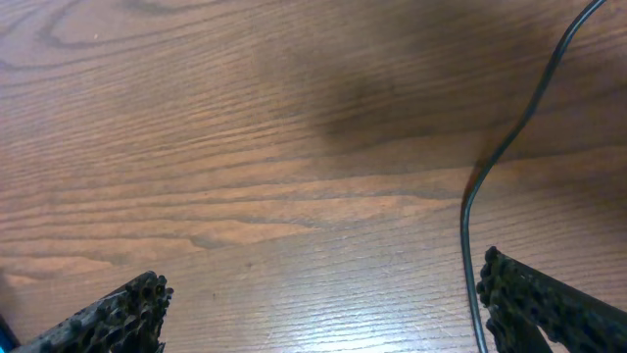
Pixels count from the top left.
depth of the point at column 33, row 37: 0.336 meters
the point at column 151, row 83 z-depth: 0.289 meters
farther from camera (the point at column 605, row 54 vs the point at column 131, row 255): the point at column 131, row 255
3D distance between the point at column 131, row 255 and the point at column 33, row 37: 0.267 meters
